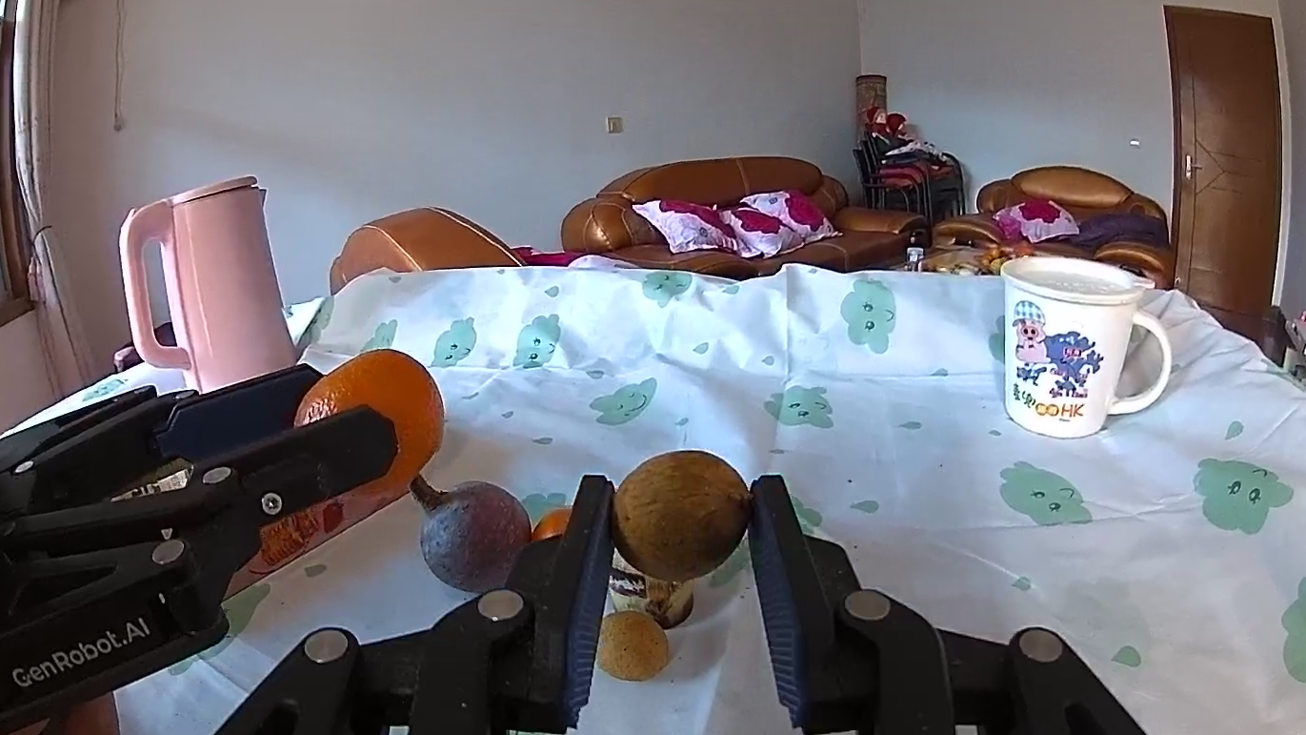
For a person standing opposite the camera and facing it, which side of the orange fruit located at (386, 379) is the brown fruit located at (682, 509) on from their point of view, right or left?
left

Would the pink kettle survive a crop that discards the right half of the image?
yes

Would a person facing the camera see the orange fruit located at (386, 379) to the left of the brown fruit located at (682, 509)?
no

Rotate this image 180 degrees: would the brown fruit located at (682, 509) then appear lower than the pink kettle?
no

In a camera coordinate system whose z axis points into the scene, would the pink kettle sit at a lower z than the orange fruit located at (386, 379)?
no

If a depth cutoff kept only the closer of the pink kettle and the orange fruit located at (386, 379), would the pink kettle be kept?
no

